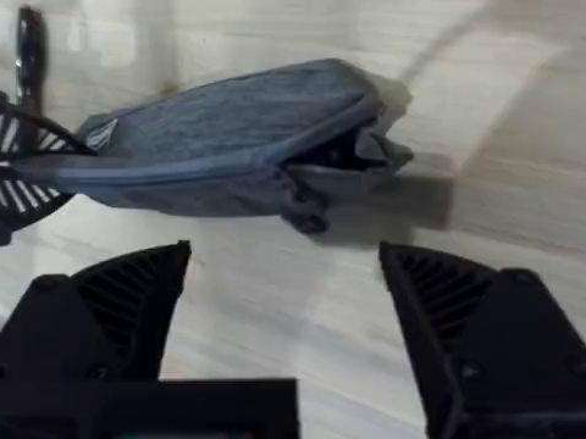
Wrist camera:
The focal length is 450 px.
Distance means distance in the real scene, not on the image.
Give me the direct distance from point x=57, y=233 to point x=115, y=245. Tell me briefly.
About 6.7 cm.
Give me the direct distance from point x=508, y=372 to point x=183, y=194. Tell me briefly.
About 17.1 cm.
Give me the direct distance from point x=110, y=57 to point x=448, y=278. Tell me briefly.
About 28.8 cm.
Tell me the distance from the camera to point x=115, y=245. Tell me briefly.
37.8 cm or so.
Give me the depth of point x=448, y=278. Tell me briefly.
Depth: 15.2 cm.
